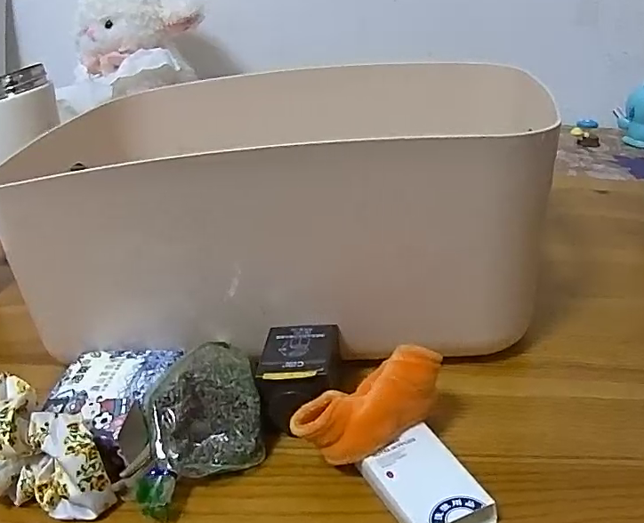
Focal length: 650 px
**Compute the depth of the point at (346, 489) in camera coordinates.
[A] 0.415 m
[B] 0.675 m
[C] 0.255 m
[D] 1.098 m**
[C]

**How far is the point at (6, 23) away from the point at (551, 351)?
[A] 1.313 m
[B] 0.835 m**
[B]

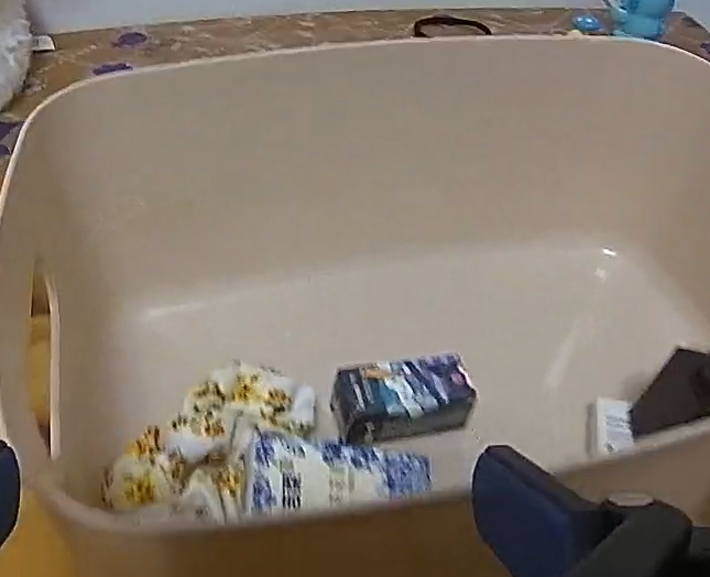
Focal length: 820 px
**Compute the depth of the point at (373, 263) in camera coordinates.
[A] 0.191 m
[B] 0.389 m**
[B]

**How far is the point at (648, 349) away from the point at (373, 263)?
[A] 0.047 m
[B] 0.234 m
[C] 0.081 m
[D] 0.138 m**
[D]

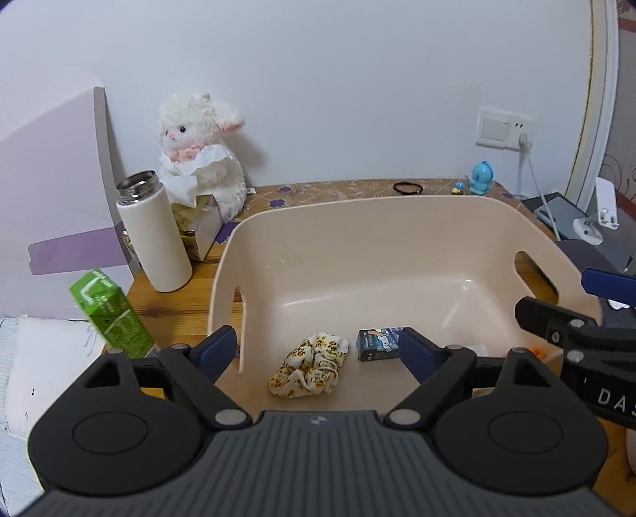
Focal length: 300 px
**Compute the depth of the point at (180, 368) in camera coordinates.
[A] 0.014 m
[B] 0.044 m
[C] 0.025 m
[D] 0.079 m**
[D]

**How far is the point at (561, 203) away from the point at (417, 117)?
[A] 0.489 m
[B] 0.240 m**
[A]

